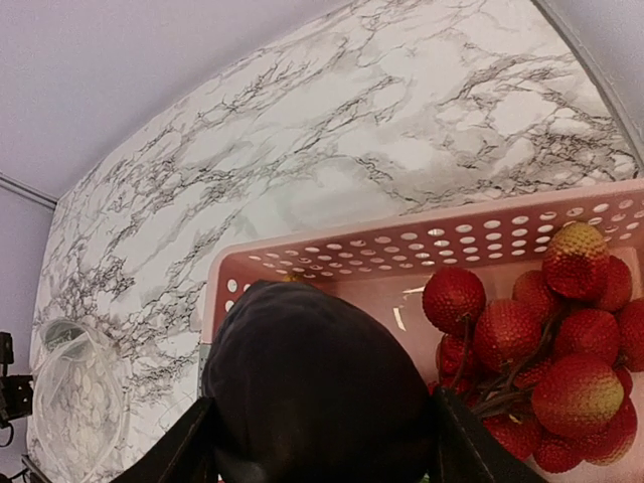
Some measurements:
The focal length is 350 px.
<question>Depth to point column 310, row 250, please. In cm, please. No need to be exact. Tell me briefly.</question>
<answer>Seen from the camera, point column 310, row 250 lies at a depth of 21 centimeters.</answer>
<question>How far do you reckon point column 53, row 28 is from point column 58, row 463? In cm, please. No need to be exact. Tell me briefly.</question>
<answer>The distance separating point column 53, row 28 and point column 58, row 463 is roughly 75 centimeters.</answer>
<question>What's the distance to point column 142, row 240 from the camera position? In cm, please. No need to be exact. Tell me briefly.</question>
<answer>Measured from the camera, point column 142, row 240 is 45 centimeters away.</answer>
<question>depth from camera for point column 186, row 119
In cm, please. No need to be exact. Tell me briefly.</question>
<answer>In this image, the depth of point column 186, row 119 is roughly 50 centimeters.</answer>
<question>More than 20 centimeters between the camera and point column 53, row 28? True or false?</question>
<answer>true</answer>
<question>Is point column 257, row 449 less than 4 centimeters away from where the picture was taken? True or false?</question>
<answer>false</answer>
